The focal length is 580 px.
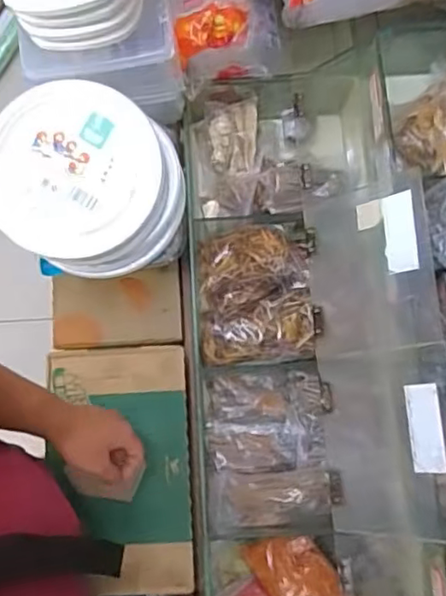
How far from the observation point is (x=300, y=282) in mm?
843

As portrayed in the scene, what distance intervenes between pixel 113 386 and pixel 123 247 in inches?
7.84

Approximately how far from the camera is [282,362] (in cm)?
79.7

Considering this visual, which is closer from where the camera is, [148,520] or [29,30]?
[29,30]

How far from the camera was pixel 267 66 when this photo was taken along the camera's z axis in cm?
83.7

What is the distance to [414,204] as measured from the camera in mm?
673

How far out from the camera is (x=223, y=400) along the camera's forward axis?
2.576 ft

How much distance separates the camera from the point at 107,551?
58.6 cm

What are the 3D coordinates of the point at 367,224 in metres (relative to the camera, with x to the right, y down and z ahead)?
(0.173, -0.090, 0.720)

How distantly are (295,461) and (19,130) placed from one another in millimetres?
552

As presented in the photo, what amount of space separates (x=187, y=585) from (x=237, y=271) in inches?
15.84

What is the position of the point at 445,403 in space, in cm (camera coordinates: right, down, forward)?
(23.6, 11.3, 64.4)

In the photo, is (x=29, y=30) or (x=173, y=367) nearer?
(x=29, y=30)

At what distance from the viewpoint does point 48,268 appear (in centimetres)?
80.9

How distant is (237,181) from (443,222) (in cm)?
32.4

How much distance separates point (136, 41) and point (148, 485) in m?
0.567

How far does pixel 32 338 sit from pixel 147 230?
0.919 metres

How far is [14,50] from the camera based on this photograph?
157.7 centimetres

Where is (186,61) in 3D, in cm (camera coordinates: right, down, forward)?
(-5.1, -31.6, 77.3)

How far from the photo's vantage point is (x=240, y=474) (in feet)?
2.453

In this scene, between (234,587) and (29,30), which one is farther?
(234,587)
